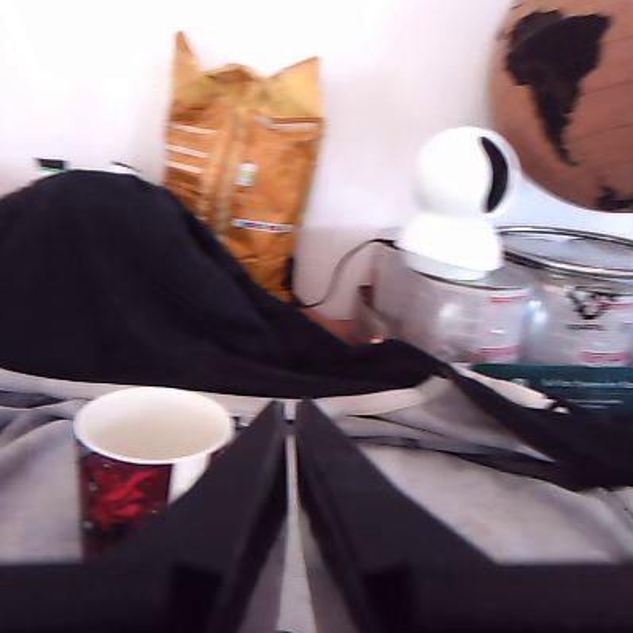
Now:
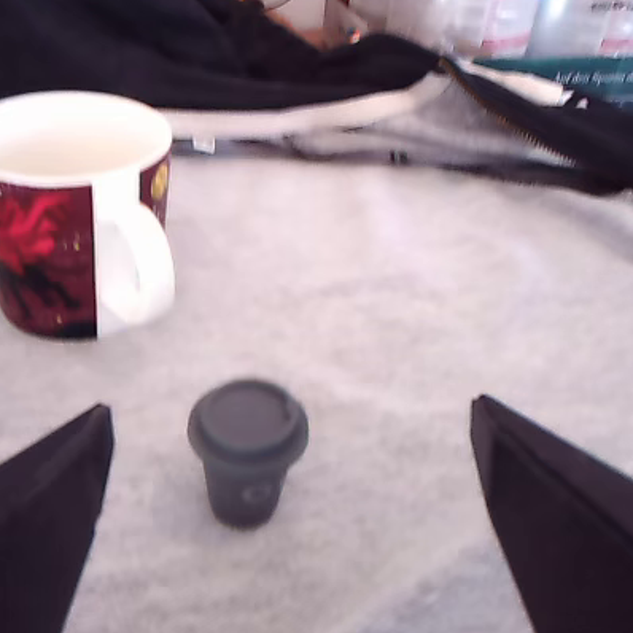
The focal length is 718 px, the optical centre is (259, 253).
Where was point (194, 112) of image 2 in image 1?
[244, 397]
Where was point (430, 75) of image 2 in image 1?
[434, 377]
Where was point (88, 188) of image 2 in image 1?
[169, 466]
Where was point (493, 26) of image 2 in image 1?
[488, 338]
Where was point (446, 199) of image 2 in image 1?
[449, 483]
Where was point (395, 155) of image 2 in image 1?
[407, 441]
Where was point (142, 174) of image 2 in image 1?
[209, 455]
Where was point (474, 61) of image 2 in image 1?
[472, 366]
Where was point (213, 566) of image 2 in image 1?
out of view
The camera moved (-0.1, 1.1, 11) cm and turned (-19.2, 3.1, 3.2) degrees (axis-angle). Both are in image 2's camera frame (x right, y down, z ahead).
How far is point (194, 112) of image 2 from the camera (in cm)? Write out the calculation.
Same point in image 1: (244, 397)
Lens distortion: small
Without the rotation = (244, 397) rotated by (19.2, -3.1, -3.2) degrees = (206, 156)
Parallax in y = 156 - 112 = 44 px
Pixels from centre = 156 - 253 = -97 px
Depth = (focal length * move down - pixels from centre * move ahead) / parallax = (718 * 1.1 - (-97) * 11) / 44 = (789.8 - (-1067)) / 44 = 1856.8 / 44 = 42.2 cm
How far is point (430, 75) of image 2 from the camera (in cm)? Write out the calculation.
Same point in image 1: (434, 377)
Lens distortion: small
Without the rotation = (434, 377) rotated by (19.2, -3.1, -3.2) degrees = (393, 125)
Parallax in y = 125 - 75 = 50 px
Pixels from centre = 125 - 253 = -128 px
Depth = (focal length * move down - pixels from centre * move ahead) / parallax = (718 * 1.1 - (-128) * 11) / 50 = (789.8 - (-1408)) / 50 = 2197.8 / 50 = 44.0 cm
